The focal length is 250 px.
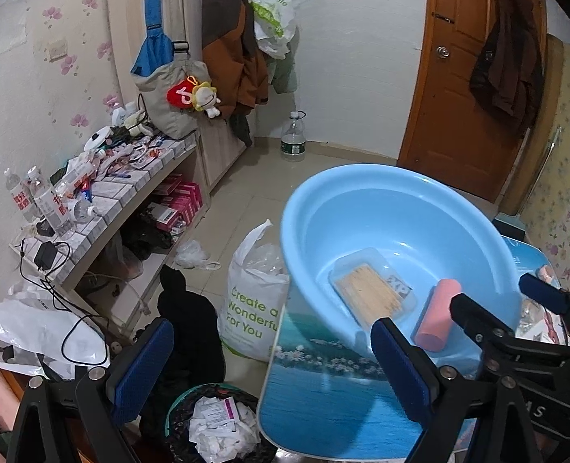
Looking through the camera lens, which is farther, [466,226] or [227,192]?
[227,192]

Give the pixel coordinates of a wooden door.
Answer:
[463, 76]

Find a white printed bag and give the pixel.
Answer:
(256, 299)

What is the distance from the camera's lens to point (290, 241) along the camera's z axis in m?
0.195

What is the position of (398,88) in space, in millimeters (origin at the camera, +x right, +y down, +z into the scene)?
(693, -872, 1224)

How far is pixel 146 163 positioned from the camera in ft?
2.407

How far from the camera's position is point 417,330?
23.3 centimetres

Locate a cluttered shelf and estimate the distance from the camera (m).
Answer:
(118, 185), 0.655 m

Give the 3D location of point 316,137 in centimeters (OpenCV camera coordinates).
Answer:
(21.6, -64.2, 160.9)

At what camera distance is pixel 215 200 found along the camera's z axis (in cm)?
128.5

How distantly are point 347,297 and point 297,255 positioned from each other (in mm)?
104

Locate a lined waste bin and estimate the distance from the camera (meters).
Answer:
(224, 429), 0.421 meters

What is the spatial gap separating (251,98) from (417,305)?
987 mm

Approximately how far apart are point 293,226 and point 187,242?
89.3 centimetres

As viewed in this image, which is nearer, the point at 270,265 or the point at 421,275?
the point at 421,275

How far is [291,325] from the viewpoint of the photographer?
0.792 feet

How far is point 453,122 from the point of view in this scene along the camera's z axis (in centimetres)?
121.9

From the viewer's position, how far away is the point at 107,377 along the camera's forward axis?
5.6 cm

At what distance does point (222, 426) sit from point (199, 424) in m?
0.060

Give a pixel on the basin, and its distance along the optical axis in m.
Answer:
[394,193], 0.301 m

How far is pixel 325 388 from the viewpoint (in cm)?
19.4

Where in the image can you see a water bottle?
(293, 137)

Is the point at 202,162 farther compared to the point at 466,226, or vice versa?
the point at 202,162
